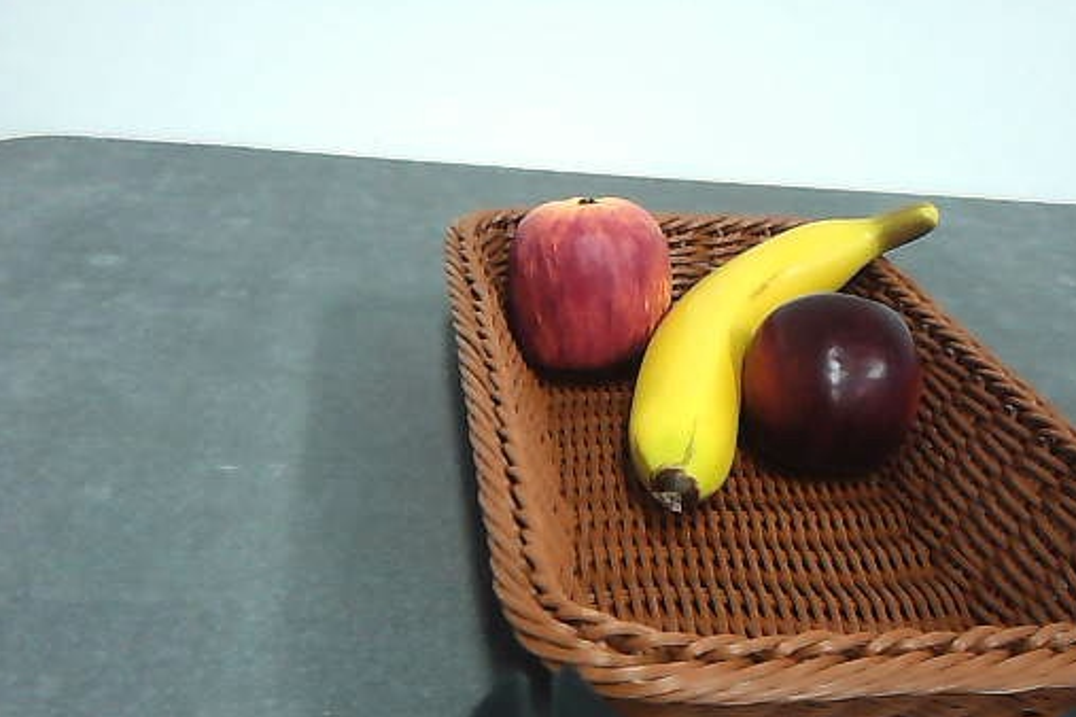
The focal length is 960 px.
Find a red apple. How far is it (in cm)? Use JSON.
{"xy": [588, 278], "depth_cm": 37.5}
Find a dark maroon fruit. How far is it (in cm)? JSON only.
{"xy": [828, 380], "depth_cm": 33.4}
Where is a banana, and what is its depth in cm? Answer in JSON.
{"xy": [729, 338], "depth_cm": 36.7}
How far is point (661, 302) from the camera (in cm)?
39.4
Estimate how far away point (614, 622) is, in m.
0.211
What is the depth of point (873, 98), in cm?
70.9
